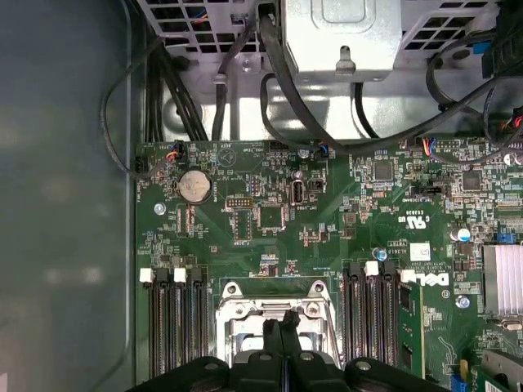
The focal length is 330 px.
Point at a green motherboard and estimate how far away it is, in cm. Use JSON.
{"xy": [404, 233], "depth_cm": 21.2}
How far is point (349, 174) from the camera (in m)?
0.214
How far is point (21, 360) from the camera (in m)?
0.114
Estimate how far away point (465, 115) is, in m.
0.227
